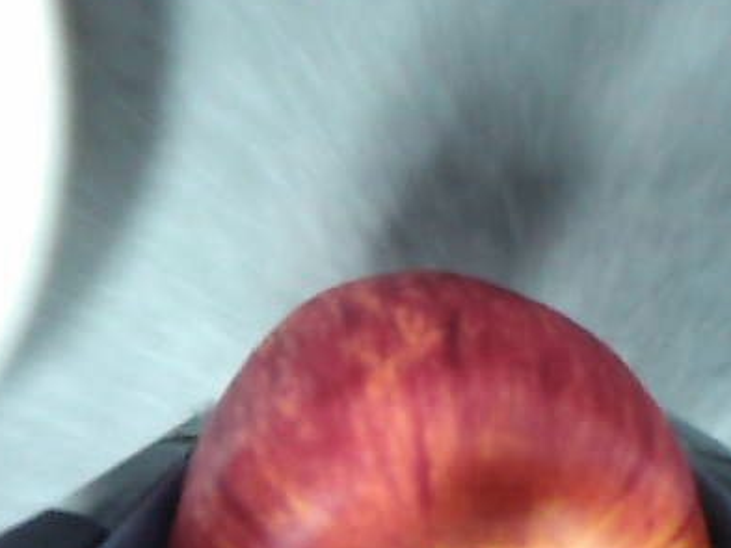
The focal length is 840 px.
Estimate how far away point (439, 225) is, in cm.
16.9
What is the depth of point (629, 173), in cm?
16.4
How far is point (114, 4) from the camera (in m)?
0.161
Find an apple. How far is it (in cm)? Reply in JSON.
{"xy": [430, 467], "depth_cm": 8.5}
